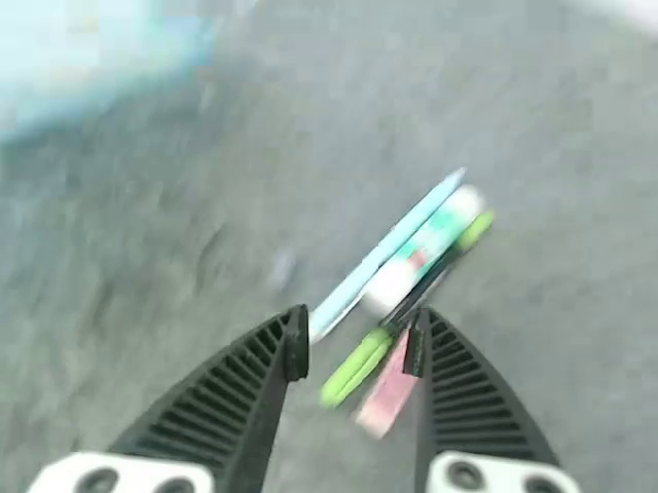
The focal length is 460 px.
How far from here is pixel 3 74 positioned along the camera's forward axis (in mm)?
257

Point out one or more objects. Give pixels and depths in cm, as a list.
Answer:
- stationery (412, 267): 24.1 cm
- green marker (355, 375): 22.8 cm
- pale blue pen (386, 252): 25.0 cm
- glue stick (428, 248): 24.7 cm

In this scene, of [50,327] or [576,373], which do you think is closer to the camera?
[50,327]

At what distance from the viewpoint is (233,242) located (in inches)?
9.76

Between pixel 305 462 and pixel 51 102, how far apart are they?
23.4 cm

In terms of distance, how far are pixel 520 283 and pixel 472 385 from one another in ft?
0.603

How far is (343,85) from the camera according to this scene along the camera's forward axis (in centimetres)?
29.3

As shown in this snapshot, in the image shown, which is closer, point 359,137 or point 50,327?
point 50,327

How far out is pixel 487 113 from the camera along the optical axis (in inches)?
11.92

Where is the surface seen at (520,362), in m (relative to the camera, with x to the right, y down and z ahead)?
(0.098, 0.062, 0.251)

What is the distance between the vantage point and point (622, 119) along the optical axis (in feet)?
1.044

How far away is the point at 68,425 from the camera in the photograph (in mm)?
208

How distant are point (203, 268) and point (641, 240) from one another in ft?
0.861

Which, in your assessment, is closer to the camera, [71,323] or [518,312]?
[71,323]

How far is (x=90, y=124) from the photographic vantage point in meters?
0.257

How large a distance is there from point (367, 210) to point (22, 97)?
0.657 feet

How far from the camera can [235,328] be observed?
23.4 cm

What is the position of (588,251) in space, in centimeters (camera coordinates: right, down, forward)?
(15.0, 0.2, 28.0)
